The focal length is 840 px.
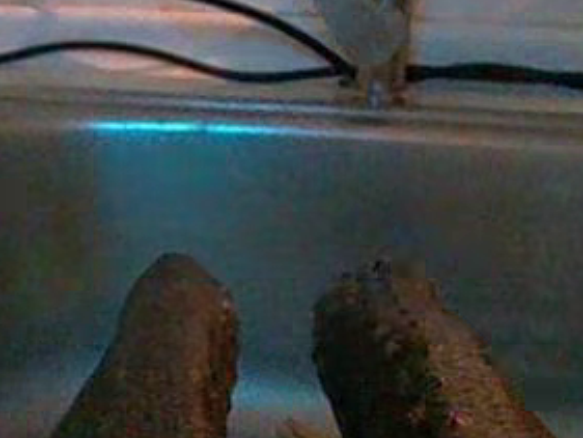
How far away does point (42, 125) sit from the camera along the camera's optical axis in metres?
0.41

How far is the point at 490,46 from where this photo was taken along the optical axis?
1.617 ft

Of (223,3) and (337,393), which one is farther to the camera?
(223,3)

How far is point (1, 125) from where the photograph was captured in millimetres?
408

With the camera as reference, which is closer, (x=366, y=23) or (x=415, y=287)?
(x=415, y=287)

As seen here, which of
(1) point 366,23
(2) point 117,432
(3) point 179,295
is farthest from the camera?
(1) point 366,23

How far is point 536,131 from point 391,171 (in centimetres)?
7.3

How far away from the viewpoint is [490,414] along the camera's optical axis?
7.1cm

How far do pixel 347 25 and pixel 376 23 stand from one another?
0.047 feet

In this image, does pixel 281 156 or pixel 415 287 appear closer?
pixel 415 287

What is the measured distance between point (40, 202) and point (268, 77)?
5.94 inches

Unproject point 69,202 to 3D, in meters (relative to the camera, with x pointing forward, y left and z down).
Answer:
(0.423, 0.115, -0.009)

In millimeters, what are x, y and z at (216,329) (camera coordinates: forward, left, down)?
(88, 8, 12)

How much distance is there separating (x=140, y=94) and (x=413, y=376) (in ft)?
1.25

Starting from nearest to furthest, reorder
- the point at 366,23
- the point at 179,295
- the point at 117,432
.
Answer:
the point at 117,432, the point at 179,295, the point at 366,23

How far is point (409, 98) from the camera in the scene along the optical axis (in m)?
0.46

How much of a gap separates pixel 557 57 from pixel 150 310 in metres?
0.45

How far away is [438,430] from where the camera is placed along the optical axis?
70 millimetres

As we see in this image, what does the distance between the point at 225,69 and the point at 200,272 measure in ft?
1.31

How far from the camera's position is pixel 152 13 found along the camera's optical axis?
492 mm

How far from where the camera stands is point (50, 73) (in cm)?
47.6

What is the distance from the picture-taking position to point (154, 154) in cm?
42.4

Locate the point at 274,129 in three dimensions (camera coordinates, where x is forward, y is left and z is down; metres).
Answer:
(0.424, 0.009, -0.045)
